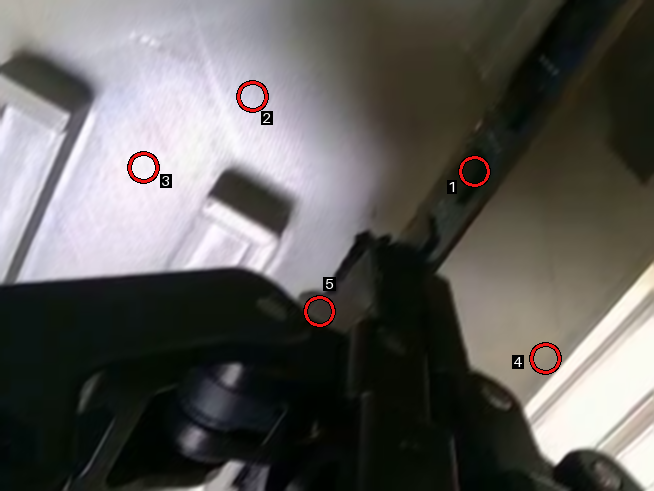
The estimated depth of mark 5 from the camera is 0.129 m.
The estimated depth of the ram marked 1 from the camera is 0.153 m.
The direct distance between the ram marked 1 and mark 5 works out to 0.045 m.
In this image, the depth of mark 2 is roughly 0.165 m.
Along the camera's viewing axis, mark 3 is 0.173 m out.
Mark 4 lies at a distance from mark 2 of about 0.087 m.
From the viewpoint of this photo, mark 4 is 0.182 m away.
